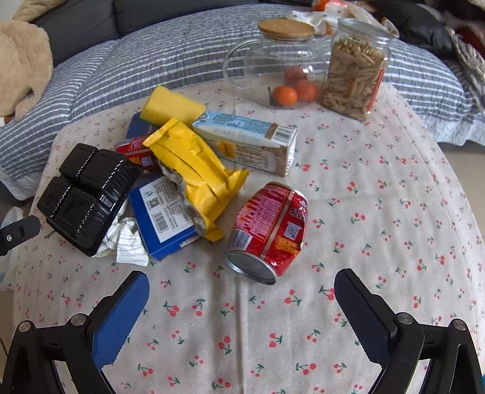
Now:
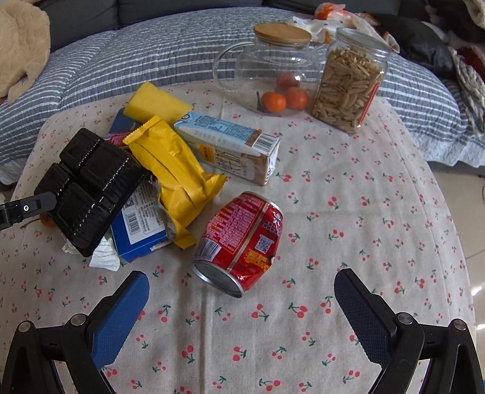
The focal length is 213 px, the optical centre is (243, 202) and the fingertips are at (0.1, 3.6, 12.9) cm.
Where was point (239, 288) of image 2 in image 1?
[273, 274]
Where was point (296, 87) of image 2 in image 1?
[305, 79]
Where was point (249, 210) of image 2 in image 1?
[276, 199]
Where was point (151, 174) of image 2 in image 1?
[175, 173]
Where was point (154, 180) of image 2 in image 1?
[178, 178]
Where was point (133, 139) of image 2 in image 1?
[154, 141]
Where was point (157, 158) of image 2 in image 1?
[180, 157]
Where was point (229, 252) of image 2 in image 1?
[260, 240]
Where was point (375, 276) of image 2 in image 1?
[398, 255]
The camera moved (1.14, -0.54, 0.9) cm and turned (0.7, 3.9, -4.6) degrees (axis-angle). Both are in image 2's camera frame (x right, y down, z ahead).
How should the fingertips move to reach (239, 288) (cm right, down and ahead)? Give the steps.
In image 1: (273, 274)
Lens distortion: too large to triangulate
Depth ~ 16.3 cm
Right of the camera ~ -0.3 cm
Down from the camera ~ 7.0 cm
Offset = (right, down, depth) - fingertips = (-0.3, 7.0, 16.3) - (0.1, 3.6, 12.9) = (-0.4, 3.4, 3.4) cm
If I closed now, would that point be between the fingertips? no
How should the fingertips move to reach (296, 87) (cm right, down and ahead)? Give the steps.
In image 1: (305, 79)
Lens distortion: too large to triangulate
Depth ~ 27.8 cm
Right of the camera ~ 8.0 cm
Down from the camera ~ -17.1 cm
Offset = (right, down, depth) - fingertips = (8.0, -17.1, 27.8) - (0.1, 3.6, 12.9) = (7.9, -20.7, 14.9) cm
If I closed now, would that point be between the fingertips? no
